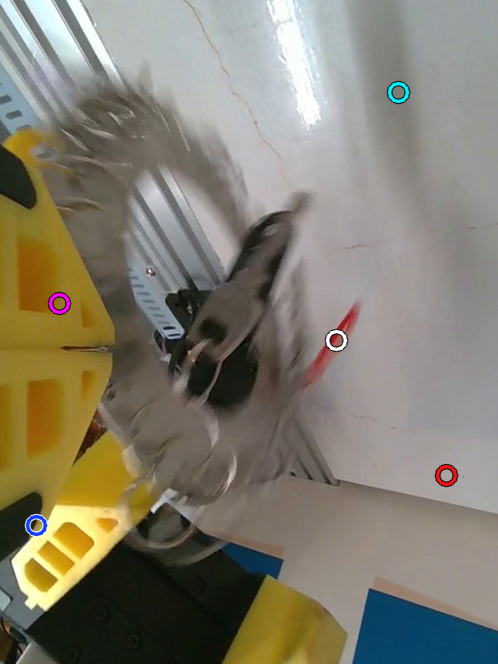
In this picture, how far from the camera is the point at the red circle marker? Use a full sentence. The photo places the point at the red circle marker at a depth of 528 mm.
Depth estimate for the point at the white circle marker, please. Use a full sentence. The camera is separated from the point at the white circle marker by 408 mm.
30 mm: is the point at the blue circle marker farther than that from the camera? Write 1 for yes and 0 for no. 1
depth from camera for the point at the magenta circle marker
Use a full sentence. The point at the magenta circle marker lies at roughly 72 mm from the camera.
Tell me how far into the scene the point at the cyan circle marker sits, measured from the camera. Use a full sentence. As far as I can tell, the point at the cyan circle marker is 230 mm from the camera.
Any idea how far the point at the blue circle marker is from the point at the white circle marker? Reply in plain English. Straight-line distance, the point at the blue circle marker to the point at the white circle marker: 362 mm.
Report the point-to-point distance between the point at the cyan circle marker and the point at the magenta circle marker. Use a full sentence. The segment joining the point at the cyan circle marker and the point at the magenta circle marker has a length of 223 mm.
